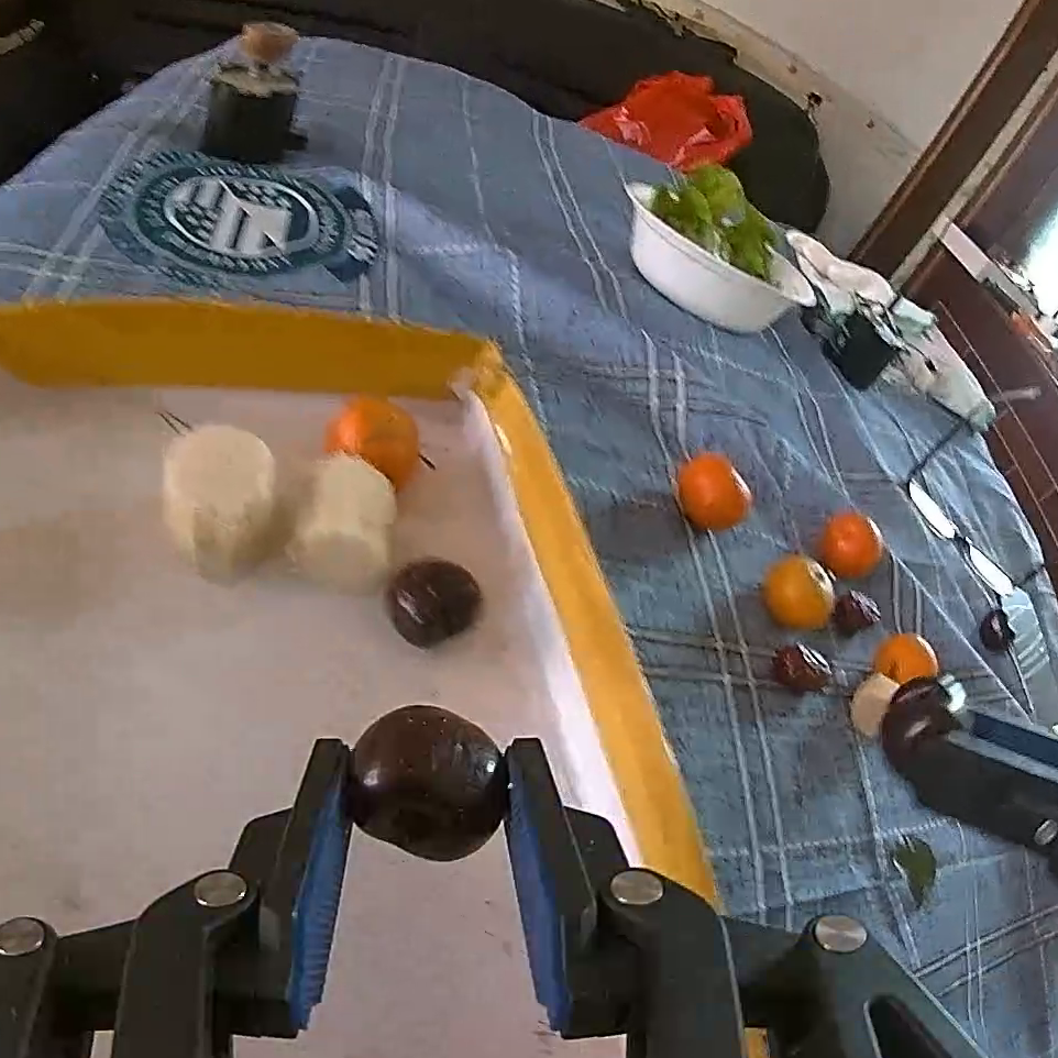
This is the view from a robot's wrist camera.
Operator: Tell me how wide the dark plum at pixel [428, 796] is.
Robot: A gripper closing on the dark plum at pixel [428, 796] needs an opening of about 26 mm.
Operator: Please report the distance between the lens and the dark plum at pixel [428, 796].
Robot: The depth of the dark plum at pixel [428, 796] is 106 mm.
